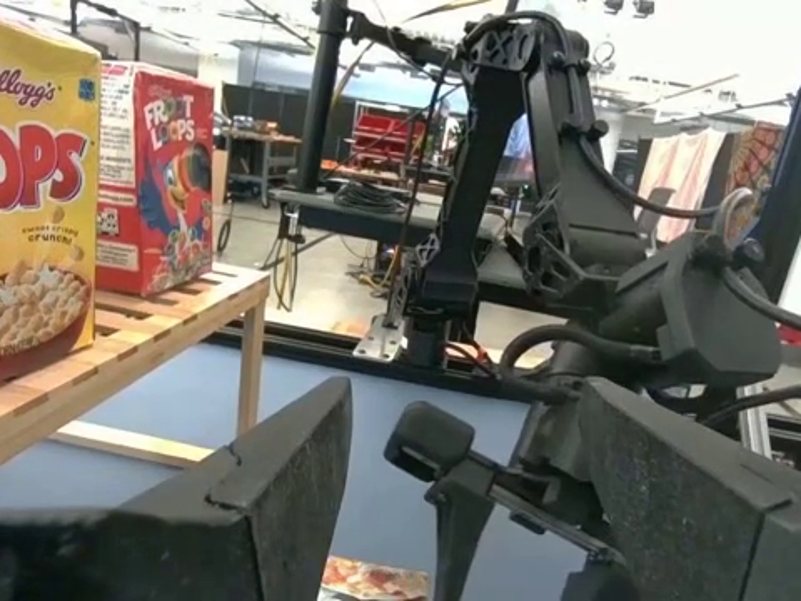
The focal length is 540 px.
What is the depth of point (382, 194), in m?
1.127
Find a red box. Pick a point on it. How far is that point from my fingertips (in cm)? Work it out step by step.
Where the fingertips would meet: at (468, 400), depth: about 11.0 cm
Red box: at (156, 136), depth: about 28.7 cm
Forward = object depth - fingertip depth = 28.7 - 11.0 = 17.7 cm
Right of the fingertips: about -15.0 cm
Down from the fingertips: about -11.0 cm
Straight-line distance = sqrt(forward^2 + right^2 + down^2) = sqrt(17.7^2 + (-15.0)^2 + (-11.0)^2) = 25.7 cm
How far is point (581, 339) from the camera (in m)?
0.299
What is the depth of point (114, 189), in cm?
27.9
